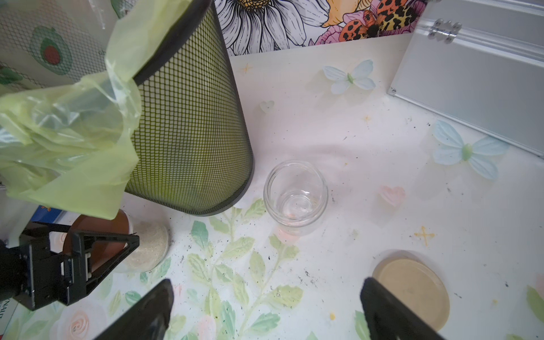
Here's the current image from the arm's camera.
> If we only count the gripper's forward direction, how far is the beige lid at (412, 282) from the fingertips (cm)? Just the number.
10.6
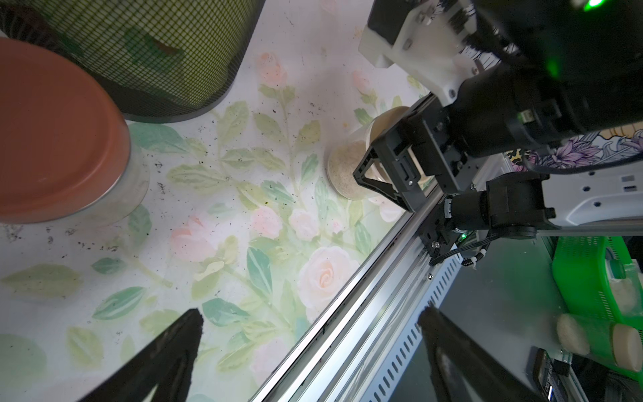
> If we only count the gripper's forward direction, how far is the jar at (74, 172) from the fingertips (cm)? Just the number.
4.6
